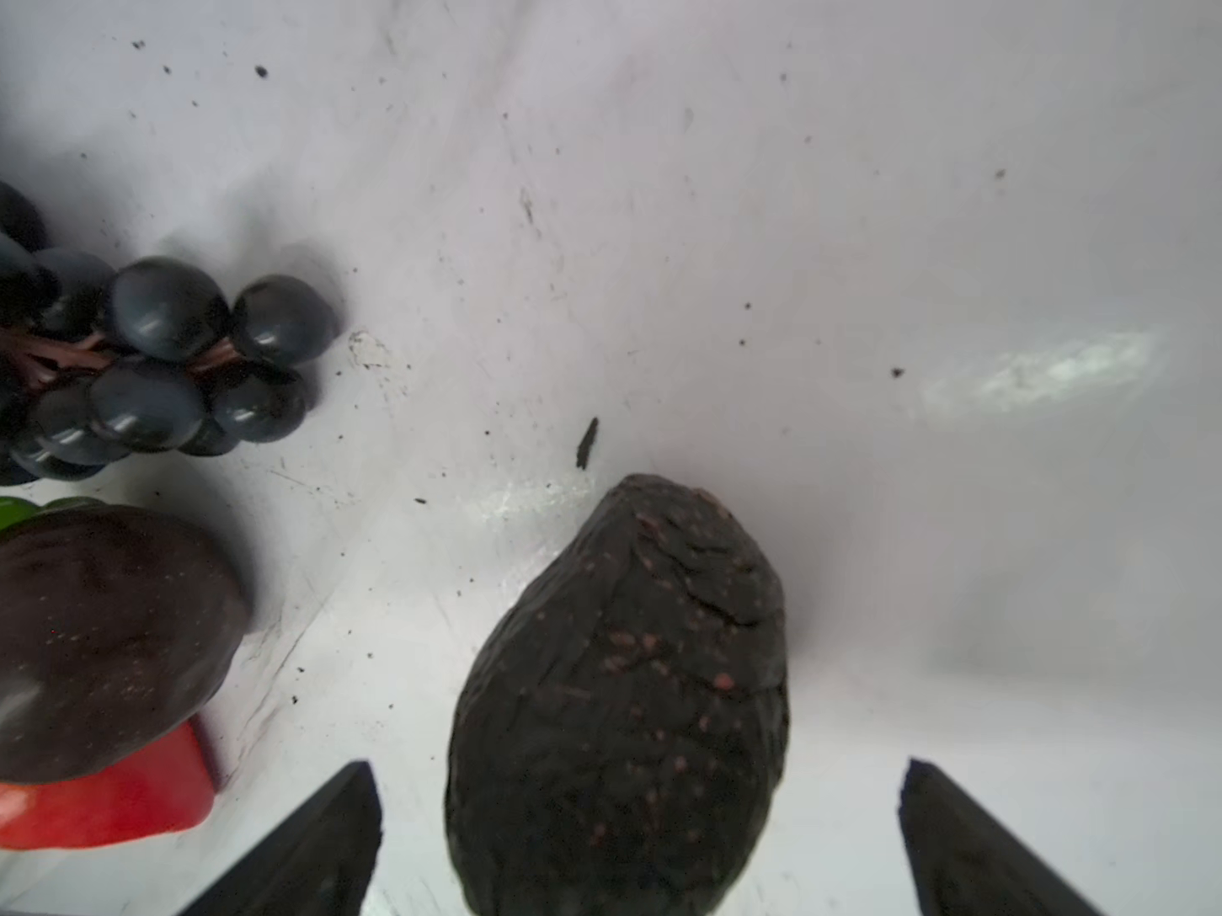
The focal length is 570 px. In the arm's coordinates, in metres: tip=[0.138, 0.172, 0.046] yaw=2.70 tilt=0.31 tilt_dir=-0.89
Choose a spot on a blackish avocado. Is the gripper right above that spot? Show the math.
Blackish avocado: pixel (618, 716)
Spot straight below the gripper: (642, 806)
Gap right in the image ~ -0.001 m
Gap up in the image ~ 0.023 m
Image right, in the arm's axes = (cos(yaw), sin(yaw)) = (cos(2.70), sin(2.70)) = (-0.904, 0.427)
Image up, in the arm's axes = (-sin(yaw), cos(yaw)) = (-0.427, -0.904)
Move = gap right * image right + gap up * image up = -0.001 * (-0.904, 0.427) + 0.023 * (-0.427, -0.904) = (-0.009, -0.021) m
New position = tip + move = (0.138, 0.172) + (-0.009, -0.021) = (0.129, 0.151) m
Length of the move = sqrt((-0.009)**2 + (-0.021)**2) = 0.023 m
Lined up (within 0.02 m)? 0.023 >= 0.02, so no
